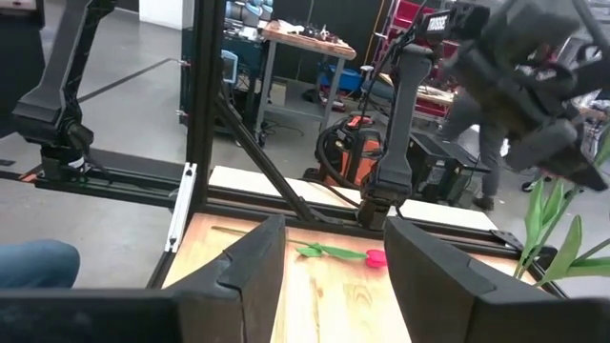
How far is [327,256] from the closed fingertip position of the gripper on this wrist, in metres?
0.481

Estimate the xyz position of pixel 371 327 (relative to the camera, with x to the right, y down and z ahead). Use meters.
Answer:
(0.097, 0.232, 0.461)

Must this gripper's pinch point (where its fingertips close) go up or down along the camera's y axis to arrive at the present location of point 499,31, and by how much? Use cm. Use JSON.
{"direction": "up", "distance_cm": 16.1}

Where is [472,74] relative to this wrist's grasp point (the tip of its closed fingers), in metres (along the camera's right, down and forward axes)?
(0.179, -0.131, 0.240)

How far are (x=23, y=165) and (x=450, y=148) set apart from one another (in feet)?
9.511

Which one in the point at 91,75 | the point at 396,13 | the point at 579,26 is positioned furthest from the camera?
the point at 396,13

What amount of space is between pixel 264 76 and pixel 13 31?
1661 mm

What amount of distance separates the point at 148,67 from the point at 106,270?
3213 mm

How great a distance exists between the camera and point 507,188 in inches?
130.82

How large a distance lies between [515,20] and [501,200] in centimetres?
325.3

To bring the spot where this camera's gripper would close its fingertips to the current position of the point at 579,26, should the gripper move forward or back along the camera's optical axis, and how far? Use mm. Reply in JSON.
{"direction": "forward", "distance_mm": 161}

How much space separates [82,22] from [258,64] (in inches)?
80.46

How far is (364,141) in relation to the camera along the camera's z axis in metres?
2.096

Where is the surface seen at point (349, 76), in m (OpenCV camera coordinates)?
(0.534, -1.206, 3.846)

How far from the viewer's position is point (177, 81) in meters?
3.725

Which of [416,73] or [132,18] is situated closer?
[416,73]

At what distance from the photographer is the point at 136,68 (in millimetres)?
3717

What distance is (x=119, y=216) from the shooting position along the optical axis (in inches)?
65.68

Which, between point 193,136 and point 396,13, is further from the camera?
point 396,13

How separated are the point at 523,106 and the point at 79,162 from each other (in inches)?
27.38

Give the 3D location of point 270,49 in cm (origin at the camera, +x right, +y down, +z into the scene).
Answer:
(-28.5, -97.0, 240.1)

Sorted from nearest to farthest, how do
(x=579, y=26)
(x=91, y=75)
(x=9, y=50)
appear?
(x=579, y=26) < (x=9, y=50) < (x=91, y=75)

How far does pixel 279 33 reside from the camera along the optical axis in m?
2.352

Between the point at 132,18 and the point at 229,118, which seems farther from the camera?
the point at 132,18

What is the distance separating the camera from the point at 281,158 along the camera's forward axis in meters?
2.661

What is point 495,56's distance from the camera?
0.327 meters

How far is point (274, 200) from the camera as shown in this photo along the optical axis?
646 mm
